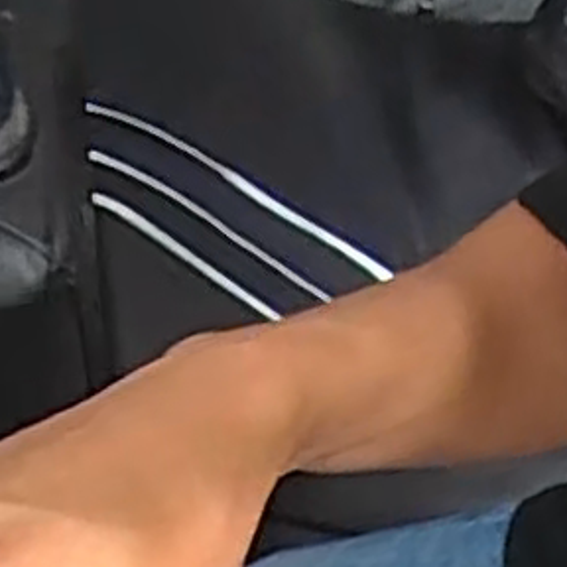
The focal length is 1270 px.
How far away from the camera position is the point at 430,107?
3.306 feet

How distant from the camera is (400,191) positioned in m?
0.911

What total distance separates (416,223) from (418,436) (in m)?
0.491

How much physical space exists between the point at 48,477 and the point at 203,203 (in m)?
0.525

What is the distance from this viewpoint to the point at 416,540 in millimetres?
701

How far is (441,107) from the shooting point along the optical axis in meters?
1.010

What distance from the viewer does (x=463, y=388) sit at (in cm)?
41.8

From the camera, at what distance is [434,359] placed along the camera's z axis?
406mm

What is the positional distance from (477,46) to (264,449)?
2.718 feet

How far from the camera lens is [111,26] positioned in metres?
0.891

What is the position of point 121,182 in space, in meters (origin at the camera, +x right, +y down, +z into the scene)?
(-0.101, -0.064, 0.807)

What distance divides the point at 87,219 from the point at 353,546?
25.1 centimetres

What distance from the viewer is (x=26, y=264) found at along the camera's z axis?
0.585 metres

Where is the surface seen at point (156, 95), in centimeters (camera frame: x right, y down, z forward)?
(-8.7, -13.0, 88.9)

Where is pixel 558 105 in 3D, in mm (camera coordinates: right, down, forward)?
(225, -146, 1026)

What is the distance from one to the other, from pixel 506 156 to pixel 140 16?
29.6cm
